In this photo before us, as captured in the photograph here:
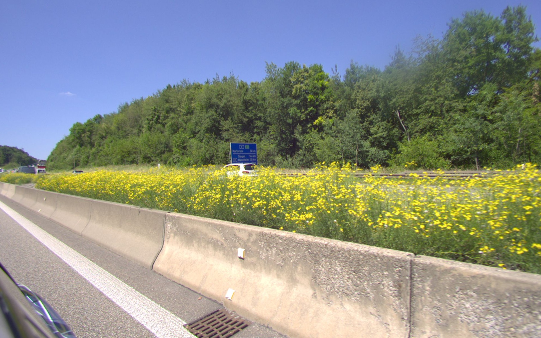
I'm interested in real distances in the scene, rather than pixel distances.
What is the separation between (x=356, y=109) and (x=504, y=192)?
1504 inches

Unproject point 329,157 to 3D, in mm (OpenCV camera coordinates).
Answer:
(7697, -1229, 34430)

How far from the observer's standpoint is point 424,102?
3149cm

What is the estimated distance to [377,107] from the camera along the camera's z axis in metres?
36.9

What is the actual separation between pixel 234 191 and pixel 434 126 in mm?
30502

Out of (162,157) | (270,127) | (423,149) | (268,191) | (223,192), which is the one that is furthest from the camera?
(162,157)

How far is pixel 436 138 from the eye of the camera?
28166 mm

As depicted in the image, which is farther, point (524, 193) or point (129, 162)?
point (129, 162)

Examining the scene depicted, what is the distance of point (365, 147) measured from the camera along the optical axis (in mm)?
35153

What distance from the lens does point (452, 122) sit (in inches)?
1112

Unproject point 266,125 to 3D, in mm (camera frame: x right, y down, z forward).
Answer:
(71, -7957, 53888)

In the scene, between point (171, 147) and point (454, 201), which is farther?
point (171, 147)

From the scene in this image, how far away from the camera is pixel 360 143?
1333 inches

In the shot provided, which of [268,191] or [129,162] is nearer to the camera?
[268,191]

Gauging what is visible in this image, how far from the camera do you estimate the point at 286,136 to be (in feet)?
163

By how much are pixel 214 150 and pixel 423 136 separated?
30.6 m

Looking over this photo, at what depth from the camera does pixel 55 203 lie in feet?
29.5

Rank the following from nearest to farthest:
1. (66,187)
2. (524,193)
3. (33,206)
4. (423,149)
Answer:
(524,193) < (66,187) < (33,206) < (423,149)

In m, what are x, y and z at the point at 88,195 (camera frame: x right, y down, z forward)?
(-4.54, 0.67, 7.17)

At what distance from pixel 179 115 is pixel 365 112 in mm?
45997

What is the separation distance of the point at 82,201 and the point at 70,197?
1152 mm

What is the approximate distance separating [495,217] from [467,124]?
27501 millimetres

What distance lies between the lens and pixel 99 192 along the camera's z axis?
678 centimetres
